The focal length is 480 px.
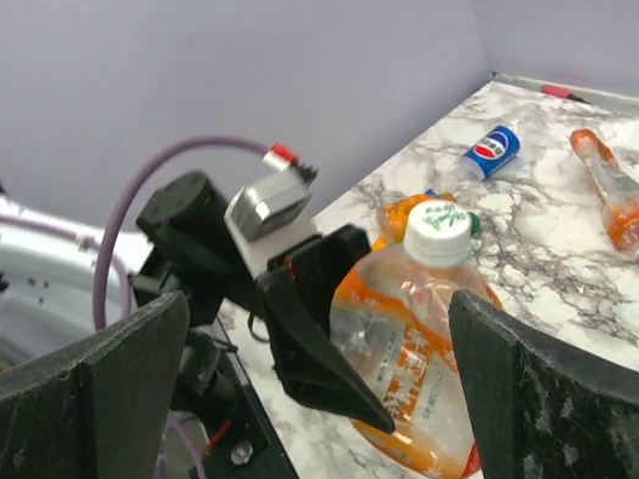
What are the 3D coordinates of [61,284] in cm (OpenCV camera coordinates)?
(-27.3, 4.8, 50.7)

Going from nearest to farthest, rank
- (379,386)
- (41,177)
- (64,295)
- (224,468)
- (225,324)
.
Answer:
(379,386) → (64,295) → (224,468) → (41,177) → (225,324)

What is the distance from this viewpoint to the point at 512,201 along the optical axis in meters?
0.699

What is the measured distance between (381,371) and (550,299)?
37.6cm

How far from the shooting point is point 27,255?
43.9cm

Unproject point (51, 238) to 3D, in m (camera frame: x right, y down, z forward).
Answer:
(-0.247, -0.001, 0.443)

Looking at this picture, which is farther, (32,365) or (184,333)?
(184,333)

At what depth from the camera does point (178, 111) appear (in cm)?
75.7

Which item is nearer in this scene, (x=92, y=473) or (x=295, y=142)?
(x=92, y=473)

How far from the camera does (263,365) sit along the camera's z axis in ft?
2.305

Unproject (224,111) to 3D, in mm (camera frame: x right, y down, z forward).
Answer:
(-157, -211, 789)

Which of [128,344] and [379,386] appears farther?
[379,386]

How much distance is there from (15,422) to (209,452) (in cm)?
62.5

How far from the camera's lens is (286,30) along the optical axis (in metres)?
0.777

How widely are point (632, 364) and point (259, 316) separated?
388 millimetres

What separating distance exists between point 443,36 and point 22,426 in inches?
38.67

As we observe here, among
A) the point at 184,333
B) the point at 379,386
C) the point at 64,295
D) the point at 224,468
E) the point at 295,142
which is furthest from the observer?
the point at 295,142

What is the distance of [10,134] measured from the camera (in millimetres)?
667

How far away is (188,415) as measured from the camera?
2.235 feet

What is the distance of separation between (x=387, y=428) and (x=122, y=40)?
0.647 m

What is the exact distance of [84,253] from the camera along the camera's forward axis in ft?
1.426

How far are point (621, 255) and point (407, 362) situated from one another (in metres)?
0.440

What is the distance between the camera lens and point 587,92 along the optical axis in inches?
31.29
